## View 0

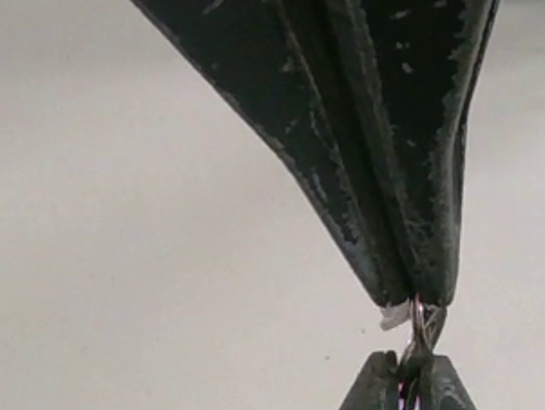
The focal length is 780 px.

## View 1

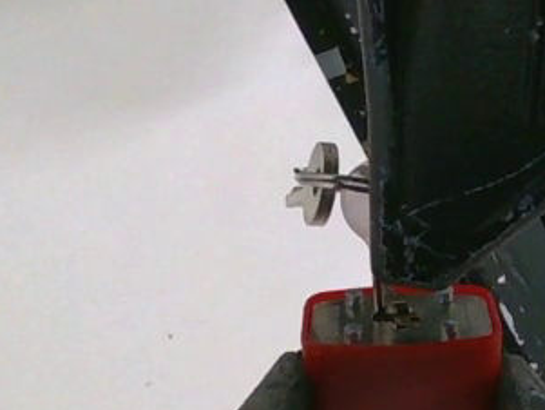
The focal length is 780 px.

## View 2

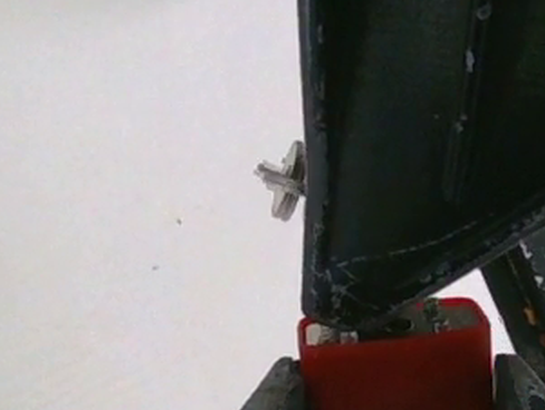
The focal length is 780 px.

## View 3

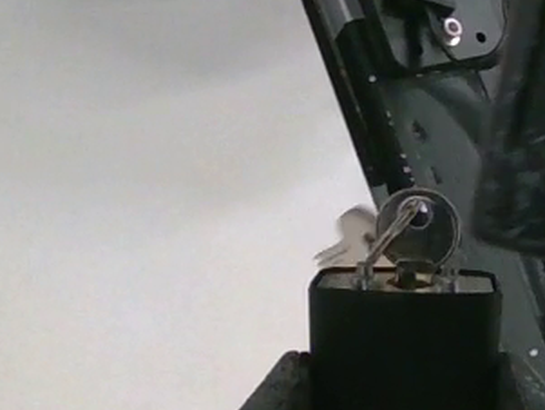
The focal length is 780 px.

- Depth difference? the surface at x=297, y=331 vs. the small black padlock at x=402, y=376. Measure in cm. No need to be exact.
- 21 centimetres.
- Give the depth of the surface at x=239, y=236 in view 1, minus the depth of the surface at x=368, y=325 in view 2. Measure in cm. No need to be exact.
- 23 centimetres.
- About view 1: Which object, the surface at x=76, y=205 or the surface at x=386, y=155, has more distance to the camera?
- The surface at x=76, y=205.
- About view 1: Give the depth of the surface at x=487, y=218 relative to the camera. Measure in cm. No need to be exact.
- 11 centimetres.
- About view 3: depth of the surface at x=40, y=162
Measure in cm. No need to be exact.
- 34 centimetres.
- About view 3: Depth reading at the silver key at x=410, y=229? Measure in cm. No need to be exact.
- 13 centimetres.
